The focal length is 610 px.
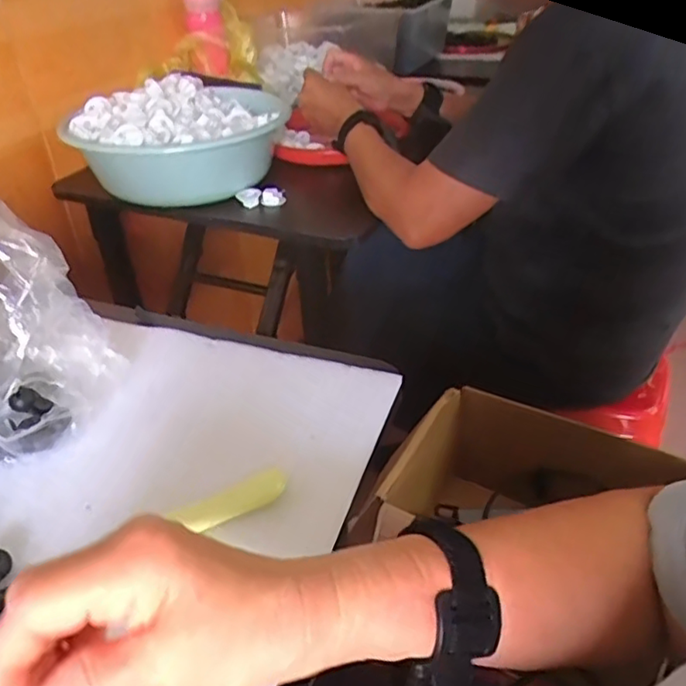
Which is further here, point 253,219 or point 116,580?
point 253,219

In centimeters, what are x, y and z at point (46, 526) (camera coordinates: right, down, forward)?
(-18.1, 11.2, 37.1)

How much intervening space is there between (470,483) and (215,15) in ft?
2.829

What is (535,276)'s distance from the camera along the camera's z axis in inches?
32.51

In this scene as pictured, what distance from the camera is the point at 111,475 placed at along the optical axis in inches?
15.97

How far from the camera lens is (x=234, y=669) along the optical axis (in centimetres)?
23.3

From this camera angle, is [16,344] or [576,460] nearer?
[16,344]

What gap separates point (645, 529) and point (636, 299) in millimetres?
580

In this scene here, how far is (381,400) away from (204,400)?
13.5 centimetres

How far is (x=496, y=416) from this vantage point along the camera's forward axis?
0.717 meters

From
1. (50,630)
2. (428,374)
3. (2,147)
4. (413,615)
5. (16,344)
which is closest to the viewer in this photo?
(50,630)

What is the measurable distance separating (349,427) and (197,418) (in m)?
0.112

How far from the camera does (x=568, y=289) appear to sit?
821 mm

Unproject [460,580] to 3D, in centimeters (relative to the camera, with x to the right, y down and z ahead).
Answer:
(5.6, 11.4, 29.2)

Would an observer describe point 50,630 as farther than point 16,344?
No

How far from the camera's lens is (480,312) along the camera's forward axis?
93.6cm

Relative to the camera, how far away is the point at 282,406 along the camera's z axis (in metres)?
0.459

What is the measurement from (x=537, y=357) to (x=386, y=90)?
1.548 ft

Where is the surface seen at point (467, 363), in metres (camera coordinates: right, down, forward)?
(0.211, 0.035, 1.031)

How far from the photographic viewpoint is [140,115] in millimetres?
772

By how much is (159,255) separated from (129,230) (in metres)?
0.055

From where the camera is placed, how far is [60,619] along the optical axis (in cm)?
22.4

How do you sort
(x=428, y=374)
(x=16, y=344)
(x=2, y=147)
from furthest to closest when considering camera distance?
(x=428, y=374)
(x=2, y=147)
(x=16, y=344)
